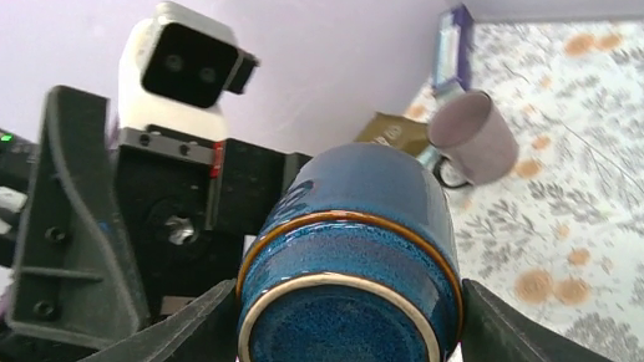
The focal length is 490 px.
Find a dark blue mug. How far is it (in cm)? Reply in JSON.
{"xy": [348, 284], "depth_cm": 10.7}
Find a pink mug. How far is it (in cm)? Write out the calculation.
Location: (481, 151)
Edge pixels: (446, 103), (488, 182)
Apparent size = √((488 - 446)² + (182 - 103)²) = 89 px
Actual size ≈ 11.5 cm
Distance = focal length × actual size / apparent size = 490 × 11.5 / 89 = 63.3 cm
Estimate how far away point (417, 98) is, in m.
0.83
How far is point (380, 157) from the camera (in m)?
0.16
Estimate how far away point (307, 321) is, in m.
0.11
